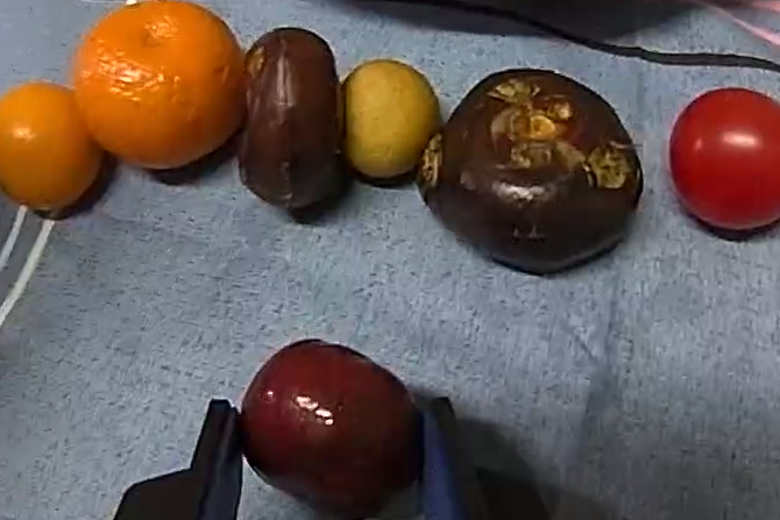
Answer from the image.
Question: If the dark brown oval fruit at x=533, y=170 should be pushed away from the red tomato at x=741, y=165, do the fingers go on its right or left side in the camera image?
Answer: right

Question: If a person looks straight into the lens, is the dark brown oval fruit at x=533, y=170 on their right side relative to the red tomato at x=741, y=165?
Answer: yes

